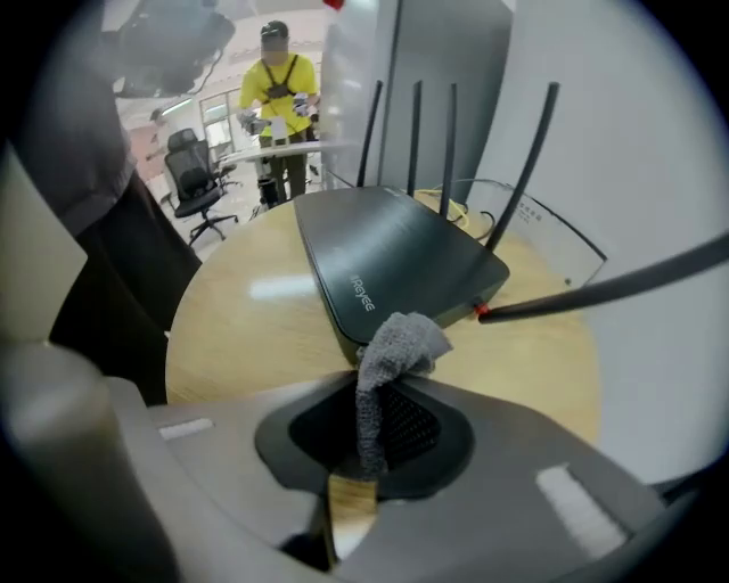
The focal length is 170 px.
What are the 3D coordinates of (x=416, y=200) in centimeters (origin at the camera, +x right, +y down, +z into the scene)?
(7.6, -13.2, 24.0)

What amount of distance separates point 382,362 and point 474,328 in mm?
112

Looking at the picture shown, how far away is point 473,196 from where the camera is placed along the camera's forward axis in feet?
1.45

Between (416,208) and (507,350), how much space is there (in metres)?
0.20

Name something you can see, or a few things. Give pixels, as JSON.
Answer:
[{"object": "grey knitted cloth", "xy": [398, 346]}, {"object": "black office chair", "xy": [195, 179]}]

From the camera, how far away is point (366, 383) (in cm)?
8.9

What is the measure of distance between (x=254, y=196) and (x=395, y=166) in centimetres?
281.3

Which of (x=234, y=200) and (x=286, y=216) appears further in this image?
(x=234, y=200)

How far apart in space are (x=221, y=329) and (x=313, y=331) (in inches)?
3.66

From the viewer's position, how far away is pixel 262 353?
0.12 metres

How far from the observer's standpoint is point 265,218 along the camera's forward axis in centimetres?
27.7

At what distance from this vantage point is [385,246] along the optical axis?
15.2cm

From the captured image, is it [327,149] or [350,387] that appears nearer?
[350,387]

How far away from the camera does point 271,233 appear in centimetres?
24.1

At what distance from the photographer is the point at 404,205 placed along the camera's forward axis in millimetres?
222

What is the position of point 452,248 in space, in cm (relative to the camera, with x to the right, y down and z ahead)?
(8.6, -3.9, 15.8)

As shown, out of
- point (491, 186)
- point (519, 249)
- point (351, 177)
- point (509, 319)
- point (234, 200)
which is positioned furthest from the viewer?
point (234, 200)

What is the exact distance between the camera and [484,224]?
0.31 metres
